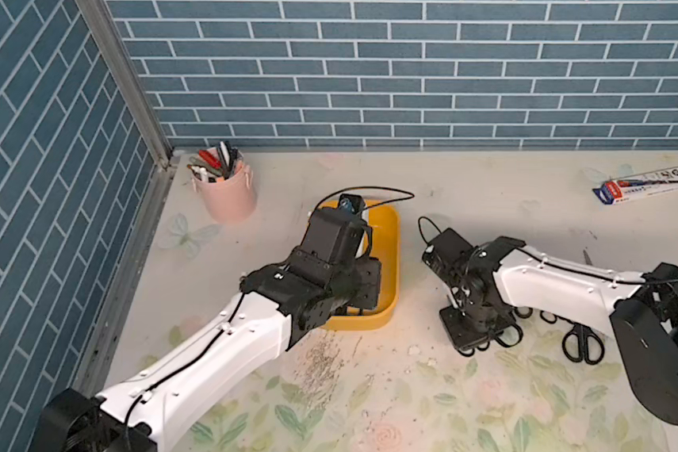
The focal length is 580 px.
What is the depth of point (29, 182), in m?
0.84
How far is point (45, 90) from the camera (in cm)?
87.6
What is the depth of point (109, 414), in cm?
44.0
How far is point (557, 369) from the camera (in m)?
0.94
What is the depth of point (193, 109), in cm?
119.5
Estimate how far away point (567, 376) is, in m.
0.92
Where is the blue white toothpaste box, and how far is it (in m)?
(652, 182), 1.167 m
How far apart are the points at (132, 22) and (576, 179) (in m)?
0.90
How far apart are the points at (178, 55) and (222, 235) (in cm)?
34.5
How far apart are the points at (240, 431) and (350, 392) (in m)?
0.17
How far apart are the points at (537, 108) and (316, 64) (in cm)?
44.9
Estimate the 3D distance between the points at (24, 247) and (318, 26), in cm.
57.9
